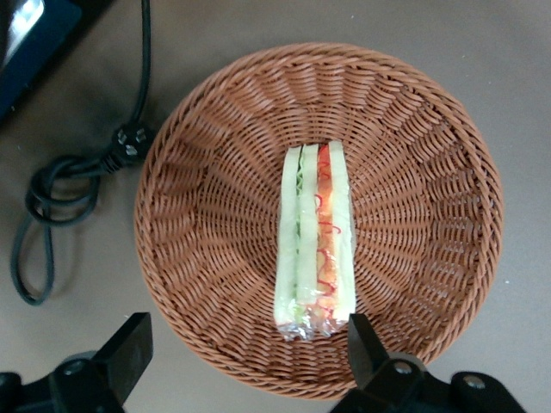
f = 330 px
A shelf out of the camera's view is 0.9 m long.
Q: Euclidean distance, fingertips → the sandwich located at (314, 242) (inches)? Answer in a sentence.
A: That's about 3.1 in.
Q: Aligning with the basket located at (413, 129). Lateral correction? Vertical correction (inches)? Answer in a sentence.
A: Go 4.9 in to the right and 3.9 in up.
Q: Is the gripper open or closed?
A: It is open
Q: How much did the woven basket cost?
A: Can't tell from the photo
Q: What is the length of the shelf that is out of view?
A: 0.9 m
Q: Going 3 in along the direction the fingers point: short of the basket located at (413, 129) still?
A: Yes
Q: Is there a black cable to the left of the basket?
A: Yes, a black cable lies to the left of the basket.
